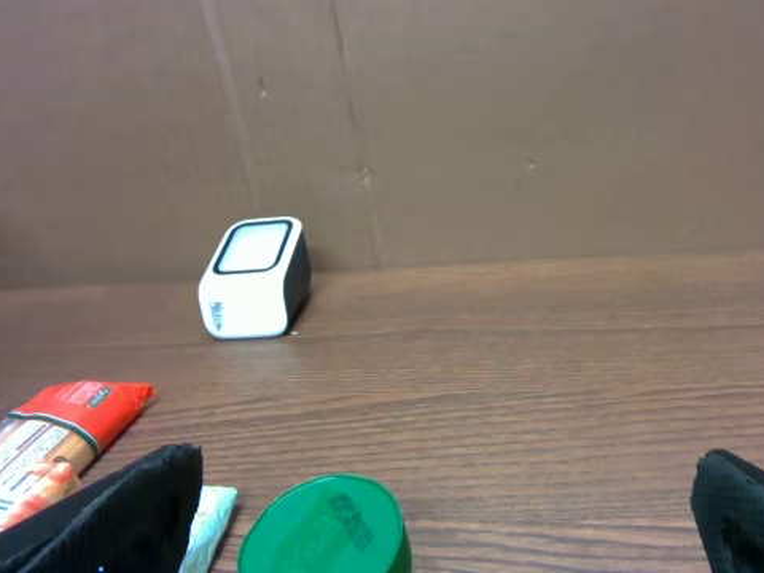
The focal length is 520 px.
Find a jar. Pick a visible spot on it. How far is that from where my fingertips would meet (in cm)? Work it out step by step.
Where the fingertips would meet: at (447, 474), depth ~ 9.5 cm
Jar: at (327, 526), depth ~ 20.9 cm
Forward = object depth - fingertip depth = 20.9 - 9.5 = 11.4 cm
Right of the fingertips ~ -4.9 cm
Down from the fingertips ~ 6.3 cm
Straight-line distance = sqrt(forward**2 + right**2 + down**2) = sqrt(11.4**2 + (-4.9)**2 + 6.3**2) = 13.9 cm
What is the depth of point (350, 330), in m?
0.519
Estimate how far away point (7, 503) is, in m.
0.279
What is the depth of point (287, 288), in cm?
51.6
